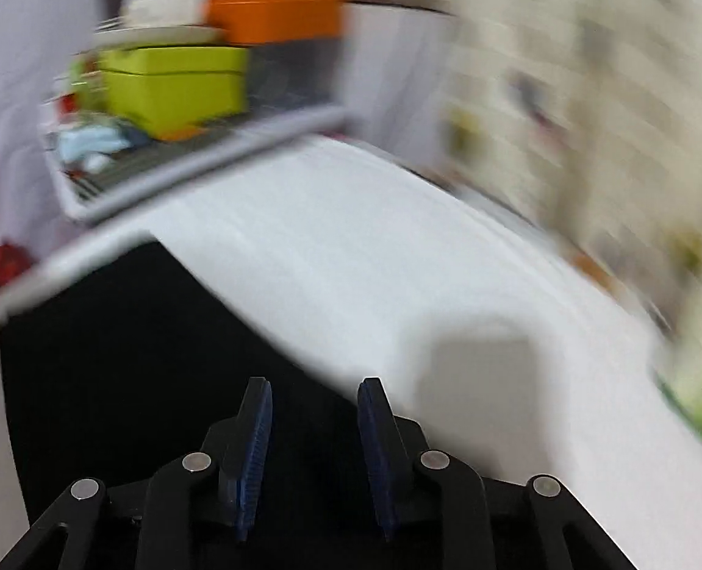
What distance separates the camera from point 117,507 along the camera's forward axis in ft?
0.18

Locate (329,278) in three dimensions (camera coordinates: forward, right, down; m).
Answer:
(0.276, -0.016, -0.005)

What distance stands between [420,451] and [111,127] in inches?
20.41

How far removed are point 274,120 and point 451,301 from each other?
435 mm

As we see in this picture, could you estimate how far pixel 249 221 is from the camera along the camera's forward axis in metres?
0.32

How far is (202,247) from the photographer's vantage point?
291mm

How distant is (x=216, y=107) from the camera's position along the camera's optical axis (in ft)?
1.53

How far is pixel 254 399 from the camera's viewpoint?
0.10m

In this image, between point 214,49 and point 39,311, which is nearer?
point 39,311

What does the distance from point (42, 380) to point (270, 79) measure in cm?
51.7

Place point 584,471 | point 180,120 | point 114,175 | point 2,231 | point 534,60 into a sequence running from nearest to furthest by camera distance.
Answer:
point 584,471 → point 534,60 → point 114,175 → point 180,120 → point 2,231

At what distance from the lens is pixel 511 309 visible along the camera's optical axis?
0.871ft

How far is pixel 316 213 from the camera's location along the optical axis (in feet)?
1.10

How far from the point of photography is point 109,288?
24.5cm

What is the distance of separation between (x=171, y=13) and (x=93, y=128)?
185mm

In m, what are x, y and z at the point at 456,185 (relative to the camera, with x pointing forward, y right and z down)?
(0.408, 0.122, -0.114)

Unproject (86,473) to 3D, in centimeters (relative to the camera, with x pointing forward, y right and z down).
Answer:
(14.3, -13.7, 10.1)

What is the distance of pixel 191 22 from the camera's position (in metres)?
0.36

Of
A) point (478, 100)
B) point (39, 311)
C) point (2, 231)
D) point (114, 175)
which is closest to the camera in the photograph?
point (39, 311)

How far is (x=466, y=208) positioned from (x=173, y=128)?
0.38 meters

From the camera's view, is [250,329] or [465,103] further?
[465,103]

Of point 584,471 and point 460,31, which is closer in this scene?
point 584,471

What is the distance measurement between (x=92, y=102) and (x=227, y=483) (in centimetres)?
71.1
